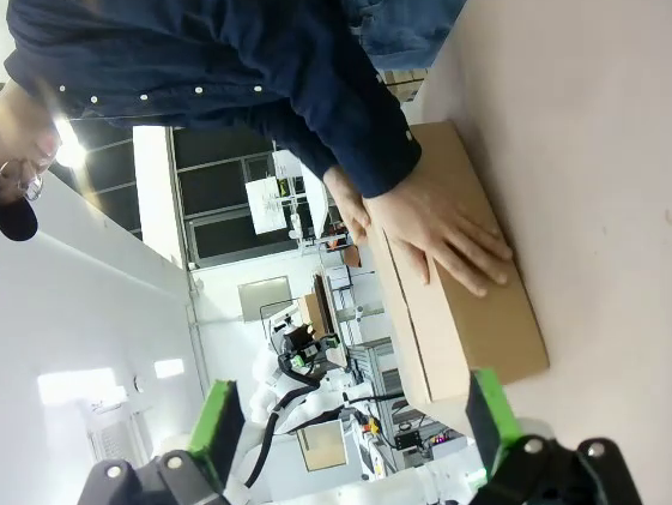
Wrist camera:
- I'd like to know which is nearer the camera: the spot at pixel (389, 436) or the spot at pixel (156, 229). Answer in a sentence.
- The spot at pixel (389, 436) is nearer the lens.
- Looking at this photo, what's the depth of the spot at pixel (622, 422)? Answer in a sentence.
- It's roughly 32 centimetres from the lens.
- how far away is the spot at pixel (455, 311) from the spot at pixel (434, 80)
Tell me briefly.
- Estimated: 34 centimetres.
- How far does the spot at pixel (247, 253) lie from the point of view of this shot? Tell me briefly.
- Depth: 561 centimetres.
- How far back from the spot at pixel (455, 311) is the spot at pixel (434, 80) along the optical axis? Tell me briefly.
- Roughly 14 centimetres farther from the camera.
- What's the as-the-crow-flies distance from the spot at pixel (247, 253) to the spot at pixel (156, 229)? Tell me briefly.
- Straight line: 124 centimetres.
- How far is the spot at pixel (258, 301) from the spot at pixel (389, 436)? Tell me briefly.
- About 341 centimetres, straight-line.
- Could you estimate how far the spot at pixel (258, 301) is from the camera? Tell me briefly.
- Close to 541 centimetres.
